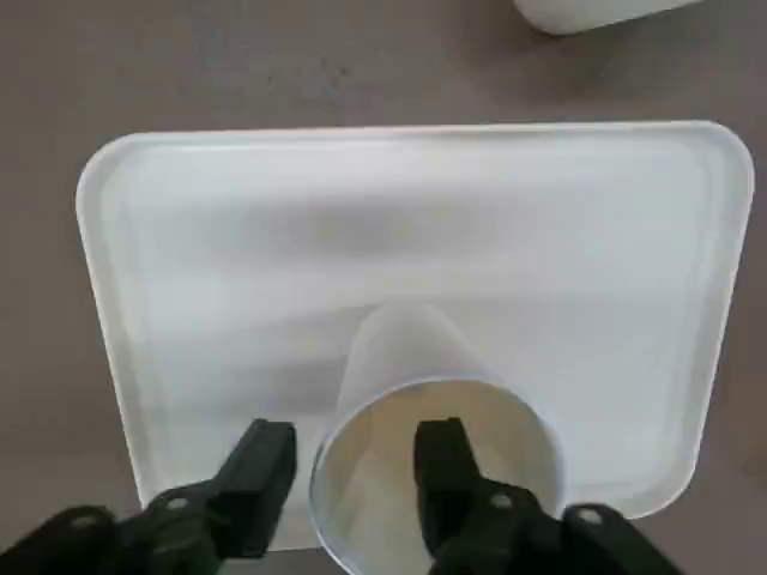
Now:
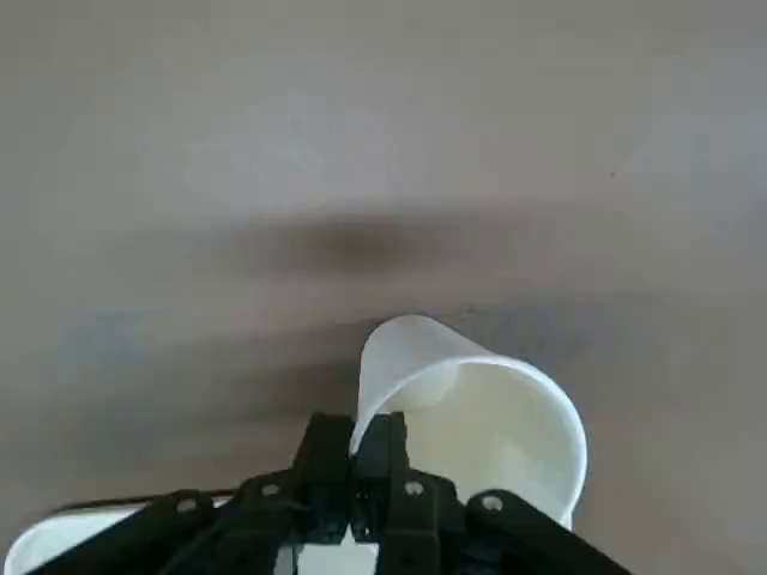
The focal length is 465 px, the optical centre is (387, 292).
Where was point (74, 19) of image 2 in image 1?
out of view
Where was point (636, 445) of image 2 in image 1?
out of view
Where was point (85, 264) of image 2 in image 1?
out of view
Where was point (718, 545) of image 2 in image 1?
out of view
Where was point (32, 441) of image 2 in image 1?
[101, 40]
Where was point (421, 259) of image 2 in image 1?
out of view
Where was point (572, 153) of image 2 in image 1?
out of view
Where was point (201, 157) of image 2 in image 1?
out of view
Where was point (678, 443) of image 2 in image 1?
out of view
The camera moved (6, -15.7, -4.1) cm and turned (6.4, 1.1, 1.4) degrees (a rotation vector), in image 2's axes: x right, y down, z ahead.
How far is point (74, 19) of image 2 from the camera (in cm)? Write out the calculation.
Match in image 1: out of view, so can't triangulate
Estimated depth ≈ 20.8 cm
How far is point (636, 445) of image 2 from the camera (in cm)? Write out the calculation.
Match in image 1: out of view, so can't triangulate
Estimated depth ≈ 27.4 cm
